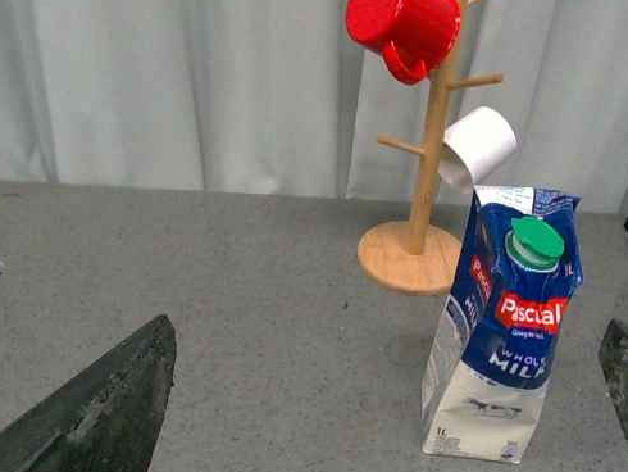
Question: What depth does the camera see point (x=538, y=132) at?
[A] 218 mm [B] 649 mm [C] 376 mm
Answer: [B] 649 mm

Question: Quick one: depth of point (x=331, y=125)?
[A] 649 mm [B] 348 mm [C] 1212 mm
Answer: [A] 649 mm

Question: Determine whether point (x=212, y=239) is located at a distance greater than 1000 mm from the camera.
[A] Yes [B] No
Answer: [B] No

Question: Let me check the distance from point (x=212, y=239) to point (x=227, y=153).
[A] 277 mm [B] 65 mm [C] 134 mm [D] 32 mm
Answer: [C] 134 mm

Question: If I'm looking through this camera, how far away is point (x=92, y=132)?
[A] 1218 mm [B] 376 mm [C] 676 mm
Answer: [C] 676 mm

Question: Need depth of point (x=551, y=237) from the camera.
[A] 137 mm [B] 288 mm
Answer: [B] 288 mm

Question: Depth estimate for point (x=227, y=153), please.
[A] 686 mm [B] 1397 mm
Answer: [A] 686 mm

